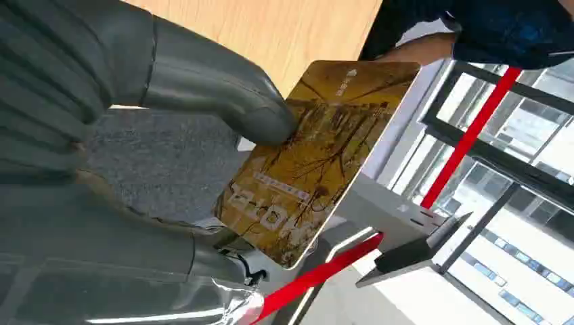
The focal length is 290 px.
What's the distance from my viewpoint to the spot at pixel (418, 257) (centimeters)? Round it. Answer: Looks like 91 centimeters.
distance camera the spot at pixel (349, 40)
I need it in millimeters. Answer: Approximately 509 millimeters.
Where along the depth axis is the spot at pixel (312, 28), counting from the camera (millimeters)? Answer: Approximately 420 millimeters.
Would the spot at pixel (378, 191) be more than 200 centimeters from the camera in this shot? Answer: no
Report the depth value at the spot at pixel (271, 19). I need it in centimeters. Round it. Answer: The camera is 36 centimeters from the spot at pixel (271, 19).
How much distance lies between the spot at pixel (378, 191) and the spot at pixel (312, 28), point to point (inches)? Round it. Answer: Best guess: 33 inches.
